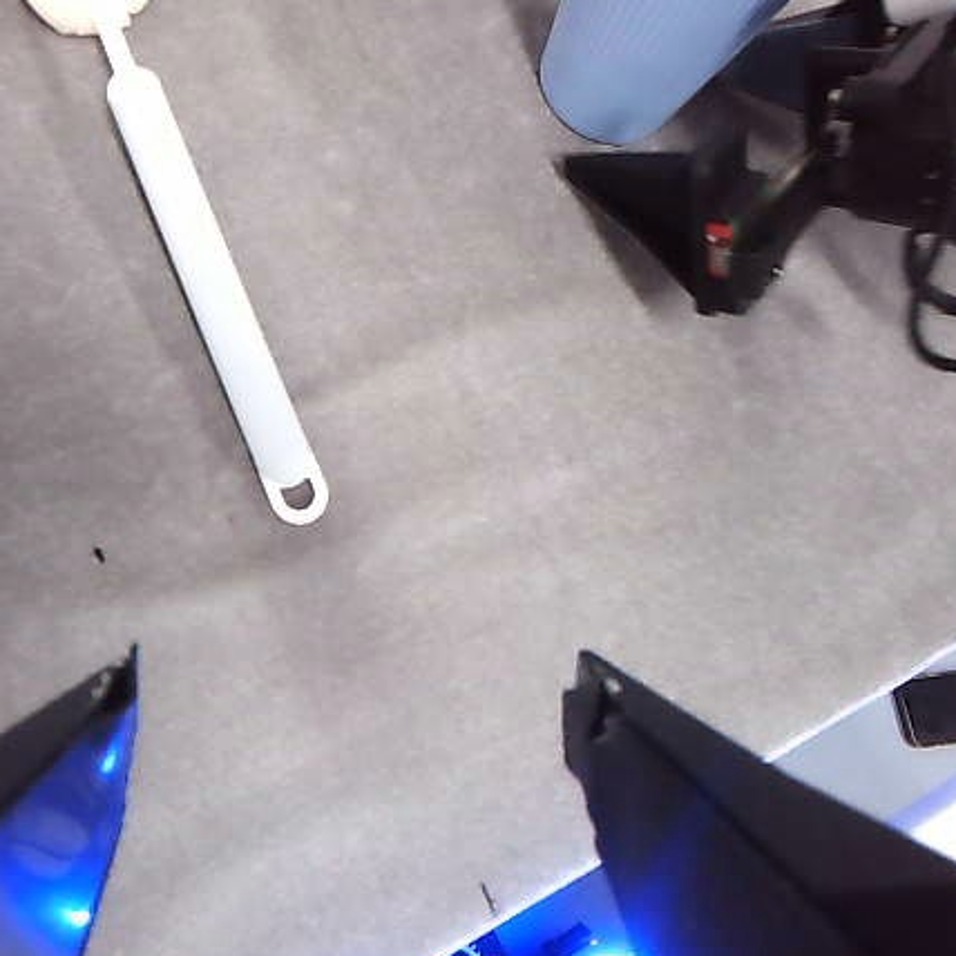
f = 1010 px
Left/right direction to push the brush at (208, 260) to the cup at (653, 39): right.
Vertical direction of the brush at (208, 260) from the cup at (653, 39) in the frame: down
